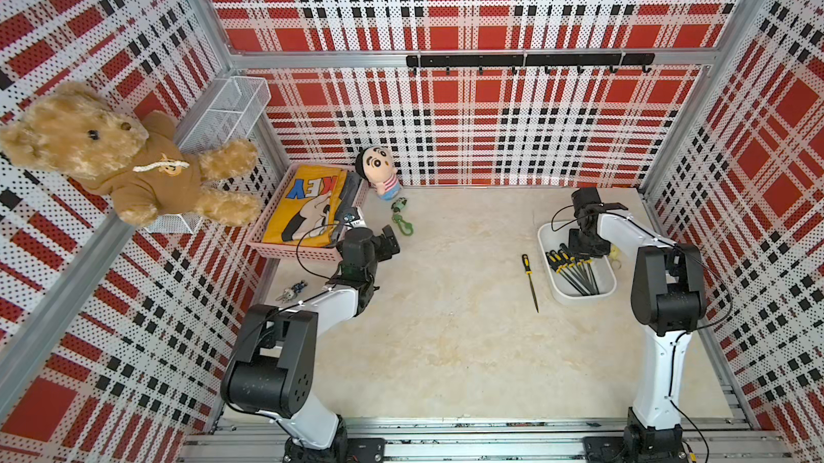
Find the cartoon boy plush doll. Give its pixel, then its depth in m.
(378, 165), 1.104 m
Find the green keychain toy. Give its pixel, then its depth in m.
(406, 228), 1.140 m
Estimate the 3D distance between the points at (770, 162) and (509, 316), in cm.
66.8
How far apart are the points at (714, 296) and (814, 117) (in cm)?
47.7
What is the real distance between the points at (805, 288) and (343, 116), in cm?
114.5
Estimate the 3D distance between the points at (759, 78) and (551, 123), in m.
0.483
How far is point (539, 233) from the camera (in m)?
1.047
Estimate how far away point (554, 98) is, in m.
1.038
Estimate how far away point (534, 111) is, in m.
1.073
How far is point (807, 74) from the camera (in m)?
0.712
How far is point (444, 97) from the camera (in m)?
1.034
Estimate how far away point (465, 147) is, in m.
1.180
